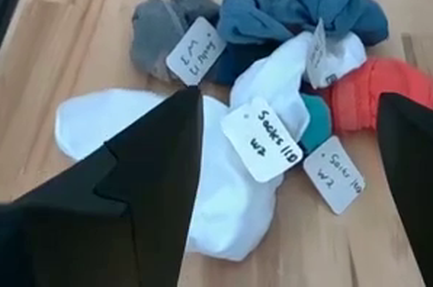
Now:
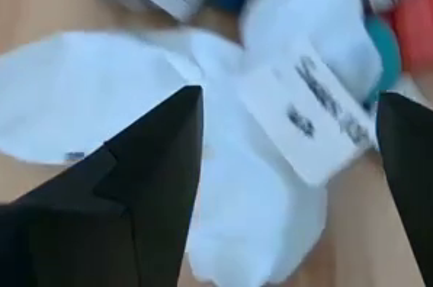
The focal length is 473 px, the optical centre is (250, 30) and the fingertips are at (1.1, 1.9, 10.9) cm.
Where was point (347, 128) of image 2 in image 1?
[286, 154]
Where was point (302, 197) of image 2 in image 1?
[256, 191]
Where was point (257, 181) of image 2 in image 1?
[229, 182]
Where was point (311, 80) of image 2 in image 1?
[267, 123]
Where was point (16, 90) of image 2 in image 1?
[82, 119]
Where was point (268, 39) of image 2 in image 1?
[243, 99]
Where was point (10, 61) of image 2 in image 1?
[80, 101]
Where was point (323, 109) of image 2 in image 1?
[273, 142]
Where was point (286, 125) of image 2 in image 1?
[250, 149]
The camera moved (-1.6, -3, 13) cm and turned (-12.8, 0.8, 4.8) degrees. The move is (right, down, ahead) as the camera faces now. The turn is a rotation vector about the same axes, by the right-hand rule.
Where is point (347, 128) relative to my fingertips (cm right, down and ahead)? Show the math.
Match in image 1: (286, 154)
Lens distortion: small
Corrected for the turn = (286, 154) rotated by (12.8, -0.8, -4.8) degrees = (284, 43)
Parallax in y = 43 - 128 = -85 px
Pixels from centre = 43 - 30 = 13 px
Depth = (focal length * move down - pixels from centre * move ahead) / parallax = (473 * (-3) - 13 * 13) / (-85) = (-1419 - 169) / (-85) = -1588 / (-85) = 18.7 cm
Right of the camera = (x - centre x) * depth / focal length = (347 - 250) * 18.7 / 473 = 3.8 cm
Down from the camera = (y - centre y) * depth / focal length = (128 - 30) * 18.7 / 473 = 3.9 cm
From the fingertips = (right, down, depth) - fingertips = (3.8, 3.9, 18.7) - (1.1, 1.9, 10.9) = (2.7, 2.0, 7.8) cm
Between the fingers? no
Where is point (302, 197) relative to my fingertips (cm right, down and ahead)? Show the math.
Match in image 1: (256, 191)
Lens distortion: small
Corrected for the turn = (256, 191) rotated by (12.8, -0.8, -4.8) degrees = (258, 79)
Parallax in y = 79 - 197 = -118 px
Pixels from centre = 79 - 30 = 49 px
Depth = (focal length * move down - pixels from centre * move ahead) / parallax = (473 * (-3) - 49 * 13) / (-118) = (-1419 - 637) / (-118) = -2056 / (-118) = 17.4 cm
Right of the camera = (x - centre x) * depth / focal length = (302 - 250) * 17.4 / 473 = 1.9 cm
Down from the camera = (y - centre y) * depth / focal length = (197 - 30) * 17.4 / 473 = 6.1 cm
From the fingertips = (right, down, depth) - fingertips = (1.9, 6.1, 17.4) - (1.1, 1.9, 10.9) = (0.8, 4.2, 6.5) cm
Between the fingers? no
